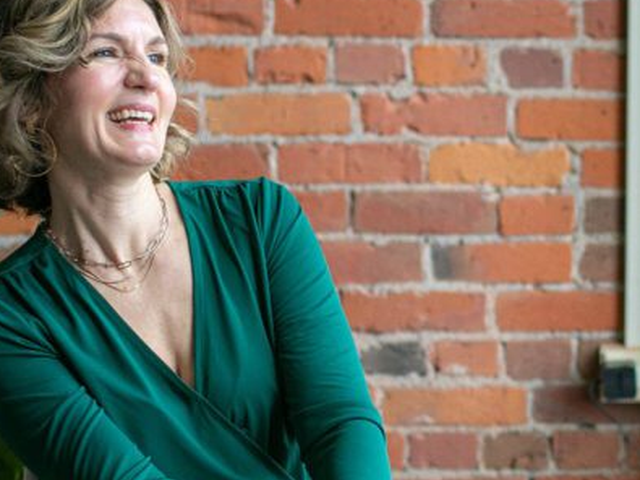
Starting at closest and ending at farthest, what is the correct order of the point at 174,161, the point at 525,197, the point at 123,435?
the point at 123,435
the point at 174,161
the point at 525,197

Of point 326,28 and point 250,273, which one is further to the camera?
point 326,28

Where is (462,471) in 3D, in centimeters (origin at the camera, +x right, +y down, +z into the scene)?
(25, 41, 286)

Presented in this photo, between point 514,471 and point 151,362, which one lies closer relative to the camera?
point 151,362

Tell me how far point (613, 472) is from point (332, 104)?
2.65 feet

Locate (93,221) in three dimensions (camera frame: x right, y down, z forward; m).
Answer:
(-0.27, -0.02, 2.02)

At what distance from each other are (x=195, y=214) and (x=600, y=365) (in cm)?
101

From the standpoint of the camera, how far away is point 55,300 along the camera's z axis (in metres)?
1.93

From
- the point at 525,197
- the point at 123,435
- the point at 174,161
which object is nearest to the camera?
the point at 123,435

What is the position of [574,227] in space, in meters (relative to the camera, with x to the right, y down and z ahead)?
(0.44, -0.02, 2.81)

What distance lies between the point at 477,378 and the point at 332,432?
101 centimetres

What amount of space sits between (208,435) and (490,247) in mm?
1062

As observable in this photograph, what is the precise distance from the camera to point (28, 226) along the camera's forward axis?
9.44 feet

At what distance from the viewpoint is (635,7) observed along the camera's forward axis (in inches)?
108

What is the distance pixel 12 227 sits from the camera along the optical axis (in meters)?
2.90

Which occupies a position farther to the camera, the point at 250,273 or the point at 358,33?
the point at 358,33

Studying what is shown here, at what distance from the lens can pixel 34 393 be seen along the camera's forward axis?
185cm

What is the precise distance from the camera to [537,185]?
281cm

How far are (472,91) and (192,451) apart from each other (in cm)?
115

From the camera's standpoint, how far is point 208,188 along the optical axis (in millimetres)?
2095

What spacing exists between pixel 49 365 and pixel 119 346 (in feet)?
0.27

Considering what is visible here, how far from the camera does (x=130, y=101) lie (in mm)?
1995

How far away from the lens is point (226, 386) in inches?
74.9
